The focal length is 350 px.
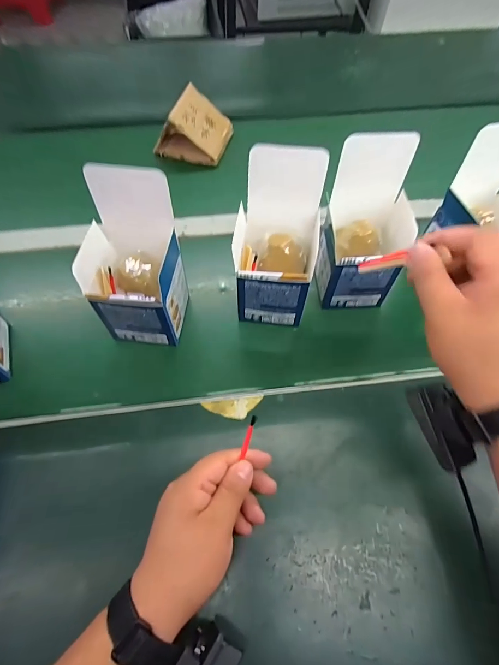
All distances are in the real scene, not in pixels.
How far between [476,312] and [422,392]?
8.4 cm

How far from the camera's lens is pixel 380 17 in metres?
1.692

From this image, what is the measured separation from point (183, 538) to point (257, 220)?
0.325 meters

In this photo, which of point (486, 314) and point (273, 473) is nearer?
point (486, 314)

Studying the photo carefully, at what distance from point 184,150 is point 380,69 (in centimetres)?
51.4

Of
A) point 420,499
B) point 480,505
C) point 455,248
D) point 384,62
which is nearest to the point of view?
point 455,248

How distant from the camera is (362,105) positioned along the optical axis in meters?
0.779

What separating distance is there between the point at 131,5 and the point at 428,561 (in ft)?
9.187

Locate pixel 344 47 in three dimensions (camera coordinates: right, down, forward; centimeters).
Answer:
(21.0, -63.0, 77.8)

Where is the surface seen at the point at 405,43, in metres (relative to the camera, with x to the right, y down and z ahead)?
(0.359, -0.664, 0.808)

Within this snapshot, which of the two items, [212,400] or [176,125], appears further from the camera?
[176,125]

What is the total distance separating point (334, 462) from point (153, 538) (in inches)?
7.61

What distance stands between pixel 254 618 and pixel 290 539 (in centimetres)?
6.9

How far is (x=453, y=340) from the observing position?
0.247 metres

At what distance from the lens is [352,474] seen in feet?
1.201

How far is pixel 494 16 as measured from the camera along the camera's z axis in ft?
5.760

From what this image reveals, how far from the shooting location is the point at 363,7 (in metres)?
1.678

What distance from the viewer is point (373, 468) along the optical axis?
1.207ft

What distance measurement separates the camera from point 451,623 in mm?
304

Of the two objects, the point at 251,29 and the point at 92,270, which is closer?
the point at 92,270

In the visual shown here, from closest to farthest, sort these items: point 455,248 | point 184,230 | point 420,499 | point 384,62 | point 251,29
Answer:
point 455,248, point 420,499, point 184,230, point 384,62, point 251,29

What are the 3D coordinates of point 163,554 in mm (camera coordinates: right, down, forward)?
(-64, 165, 262)

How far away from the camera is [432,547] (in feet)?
1.096
